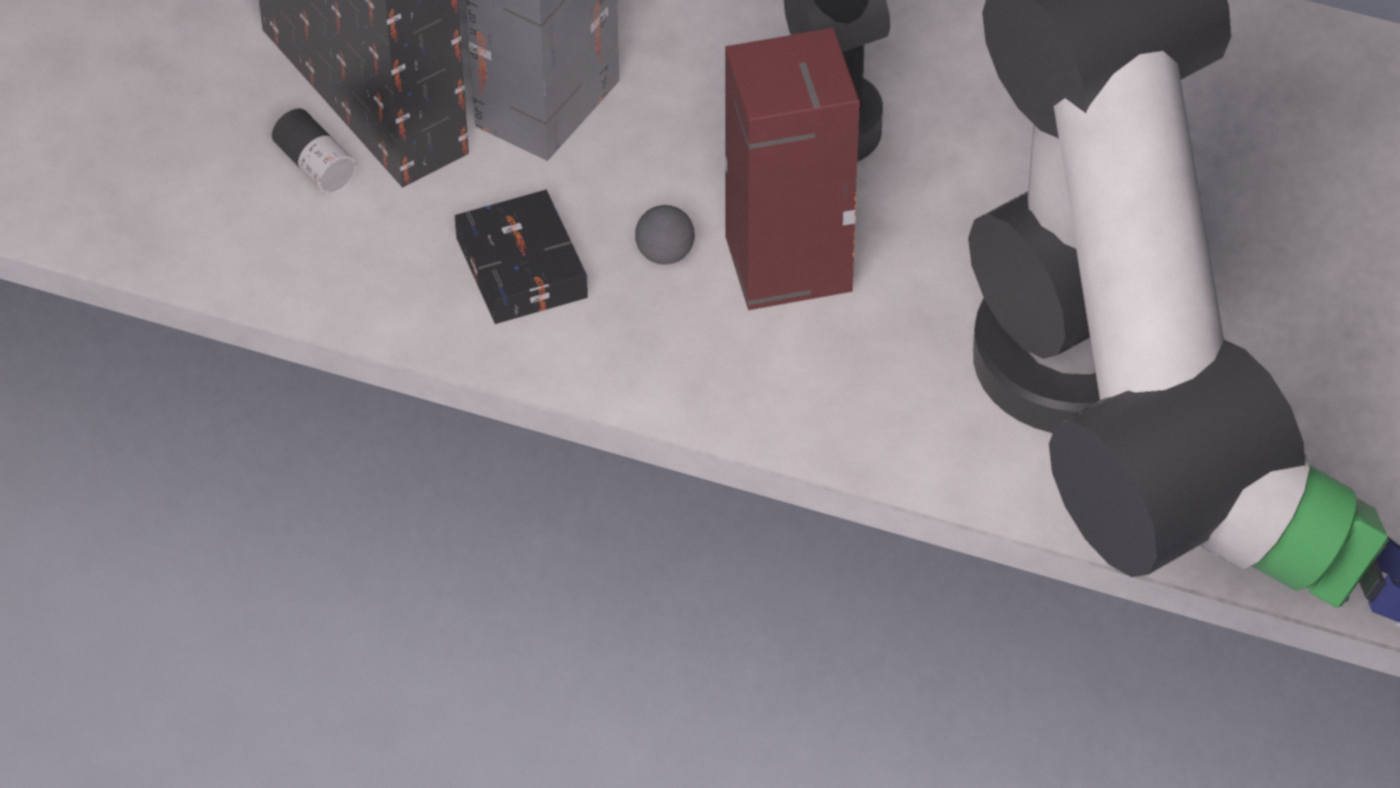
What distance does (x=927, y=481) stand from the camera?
9.360ft

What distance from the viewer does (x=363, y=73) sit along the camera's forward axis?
298.2 cm

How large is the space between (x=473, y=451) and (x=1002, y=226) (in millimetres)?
1067

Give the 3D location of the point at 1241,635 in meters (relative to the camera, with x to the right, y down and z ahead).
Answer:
(0.470, 0.210, 3.623)

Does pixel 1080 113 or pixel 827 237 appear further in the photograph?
pixel 827 237

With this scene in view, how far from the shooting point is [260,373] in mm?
3816

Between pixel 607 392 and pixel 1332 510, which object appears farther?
pixel 607 392

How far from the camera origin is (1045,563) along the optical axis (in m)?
2.826

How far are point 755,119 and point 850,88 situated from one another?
70mm

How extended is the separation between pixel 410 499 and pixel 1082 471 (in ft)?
4.116

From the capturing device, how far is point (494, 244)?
2.955 m

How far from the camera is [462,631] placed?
3.631 m

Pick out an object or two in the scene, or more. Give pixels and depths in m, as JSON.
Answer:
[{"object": "ball", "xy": [664, 234], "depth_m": 2.946}, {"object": "battery", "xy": [313, 150], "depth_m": 3.007}]

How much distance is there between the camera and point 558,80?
9.831ft

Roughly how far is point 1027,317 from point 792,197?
0.609 feet

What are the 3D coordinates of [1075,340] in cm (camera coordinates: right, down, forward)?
(25.2, -3.6, 279.7)

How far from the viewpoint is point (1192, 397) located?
8.359 ft

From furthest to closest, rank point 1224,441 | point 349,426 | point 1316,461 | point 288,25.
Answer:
point 349,426 → point 288,25 → point 1316,461 → point 1224,441
